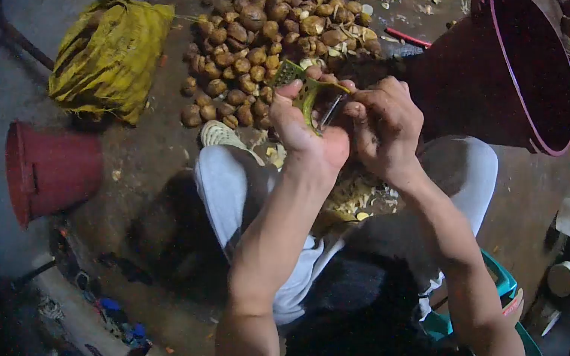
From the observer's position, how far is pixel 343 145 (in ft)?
0.753

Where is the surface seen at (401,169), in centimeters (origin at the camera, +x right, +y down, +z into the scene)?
(12.3, -0.8, 22.2)

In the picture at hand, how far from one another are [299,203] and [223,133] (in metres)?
0.596

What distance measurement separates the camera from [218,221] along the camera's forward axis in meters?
0.332

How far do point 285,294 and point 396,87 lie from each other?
1.247 feet

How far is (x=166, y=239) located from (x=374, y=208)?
3.056 feet

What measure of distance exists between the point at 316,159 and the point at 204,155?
18.7 cm

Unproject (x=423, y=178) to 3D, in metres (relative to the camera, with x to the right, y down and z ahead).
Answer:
(0.173, 0.003, 0.251)

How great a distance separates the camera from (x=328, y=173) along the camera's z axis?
235 millimetres

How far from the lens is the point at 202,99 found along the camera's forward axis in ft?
2.565

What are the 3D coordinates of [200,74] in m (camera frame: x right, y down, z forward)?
(-0.328, -0.377, 0.760)

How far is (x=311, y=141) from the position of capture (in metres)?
0.216

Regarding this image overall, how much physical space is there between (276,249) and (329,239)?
0.236 metres

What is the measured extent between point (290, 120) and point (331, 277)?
33.3 cm

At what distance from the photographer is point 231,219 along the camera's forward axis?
329 mm

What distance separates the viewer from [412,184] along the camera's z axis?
242mm

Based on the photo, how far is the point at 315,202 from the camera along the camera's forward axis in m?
0.257

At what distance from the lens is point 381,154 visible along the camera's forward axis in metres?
0.216
